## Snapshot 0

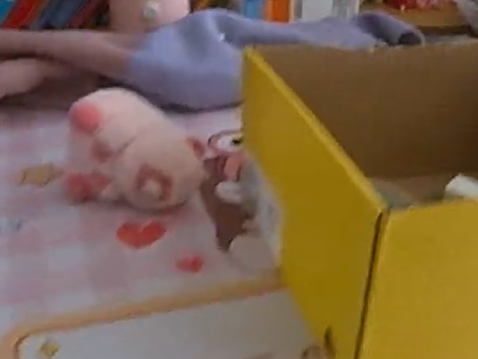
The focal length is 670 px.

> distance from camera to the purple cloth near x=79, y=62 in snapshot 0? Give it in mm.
I'd estimate 590 millimetres.
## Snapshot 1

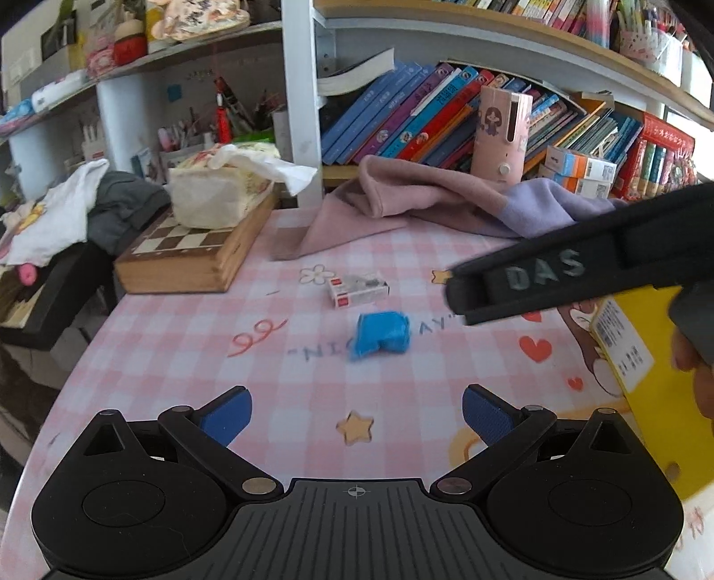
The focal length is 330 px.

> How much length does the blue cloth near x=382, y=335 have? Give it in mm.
It's 46 millimetres long.
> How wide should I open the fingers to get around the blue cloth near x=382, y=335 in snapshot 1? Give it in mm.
32 millimetres, roughly.
